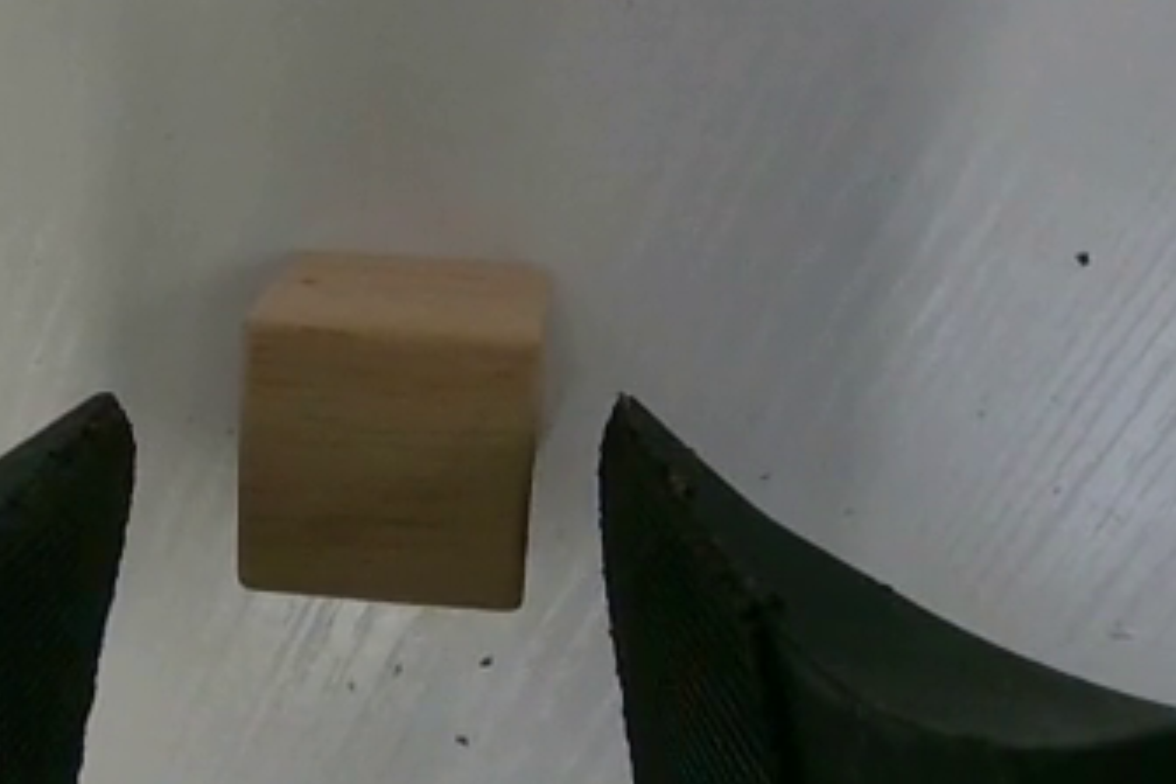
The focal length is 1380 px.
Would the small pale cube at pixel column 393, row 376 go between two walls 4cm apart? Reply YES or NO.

YES

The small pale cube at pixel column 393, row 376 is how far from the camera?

13.4cm

